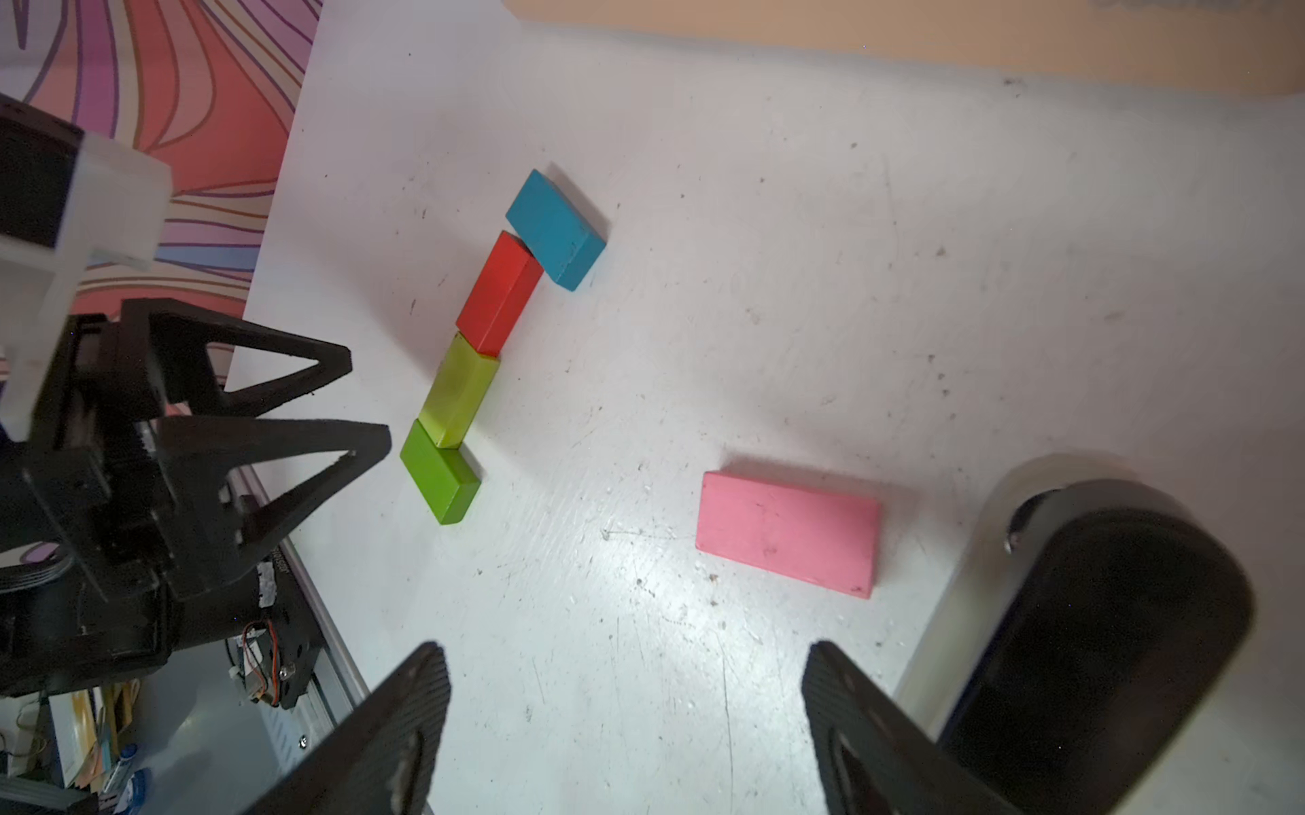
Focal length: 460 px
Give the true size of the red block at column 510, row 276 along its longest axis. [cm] I make the red block at column 510, row 276 about 6.1 cm.
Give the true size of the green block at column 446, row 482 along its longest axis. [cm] I make the green block at column 446, row 482 about 6.5 cm.
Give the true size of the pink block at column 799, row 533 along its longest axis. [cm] I make the pink block at column 799, row 533 about 6.0 cm.
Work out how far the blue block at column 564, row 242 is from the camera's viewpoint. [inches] That's 9.0 in.
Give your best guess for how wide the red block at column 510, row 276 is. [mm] Looks like 32 mm.
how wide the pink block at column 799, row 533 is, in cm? It's about 2.9 cm across.
